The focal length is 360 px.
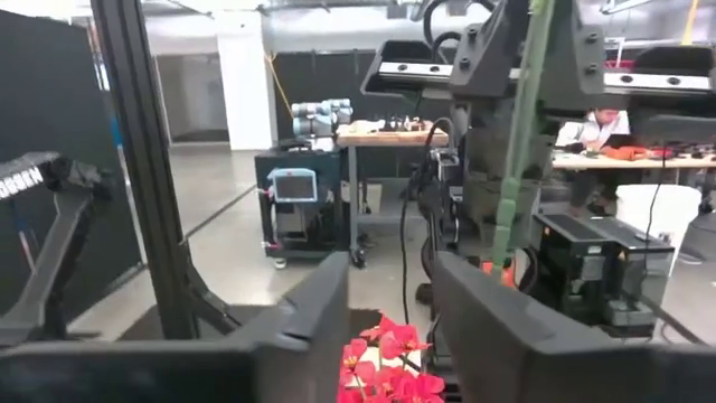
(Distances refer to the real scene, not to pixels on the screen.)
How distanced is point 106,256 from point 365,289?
1.797 metres

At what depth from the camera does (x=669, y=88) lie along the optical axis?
0.598ft

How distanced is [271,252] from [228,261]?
1.350 feet

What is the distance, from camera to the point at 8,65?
1815mm

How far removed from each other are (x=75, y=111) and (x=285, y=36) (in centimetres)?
304.0

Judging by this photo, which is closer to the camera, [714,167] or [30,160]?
[30,160]

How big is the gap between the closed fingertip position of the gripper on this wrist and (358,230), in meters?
2.659

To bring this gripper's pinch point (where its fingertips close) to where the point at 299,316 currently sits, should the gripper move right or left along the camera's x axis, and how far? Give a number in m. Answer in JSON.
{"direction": "left", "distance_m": 0.021}

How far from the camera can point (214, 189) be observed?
4651 mm

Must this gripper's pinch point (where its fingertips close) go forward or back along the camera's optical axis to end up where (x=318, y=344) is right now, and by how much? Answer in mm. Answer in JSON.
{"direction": "back", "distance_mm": 50}

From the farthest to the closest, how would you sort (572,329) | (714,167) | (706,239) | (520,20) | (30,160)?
(706,239)
(714,167)
(30,160)
(520,20)
(572,329)

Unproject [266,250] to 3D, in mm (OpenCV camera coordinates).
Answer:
(-708, 357, 2744)

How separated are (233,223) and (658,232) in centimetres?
349.4

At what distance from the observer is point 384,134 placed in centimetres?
250.0

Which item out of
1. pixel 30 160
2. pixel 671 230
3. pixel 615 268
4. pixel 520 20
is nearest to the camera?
pixel 520 20

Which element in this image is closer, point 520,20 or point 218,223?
point 520,20

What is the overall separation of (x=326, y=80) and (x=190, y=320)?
415.4cm

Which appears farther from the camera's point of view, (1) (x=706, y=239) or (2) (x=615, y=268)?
(1) (x=706, y=239)

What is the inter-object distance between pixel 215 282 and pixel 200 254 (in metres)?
0.541

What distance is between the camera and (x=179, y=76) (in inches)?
193.89

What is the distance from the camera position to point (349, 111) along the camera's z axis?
10.880 ft

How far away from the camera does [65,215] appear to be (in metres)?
0.513

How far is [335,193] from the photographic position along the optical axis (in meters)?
2.596

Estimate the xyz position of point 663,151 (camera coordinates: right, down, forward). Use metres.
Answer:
(2.369, -0.402, 2.773)

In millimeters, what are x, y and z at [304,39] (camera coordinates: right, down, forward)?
(-711, -2114, 4639)

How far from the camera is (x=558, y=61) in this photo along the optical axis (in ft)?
0.553

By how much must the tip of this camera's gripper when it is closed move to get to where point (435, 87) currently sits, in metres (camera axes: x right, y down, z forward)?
(0.036, -0.089, 0.109)
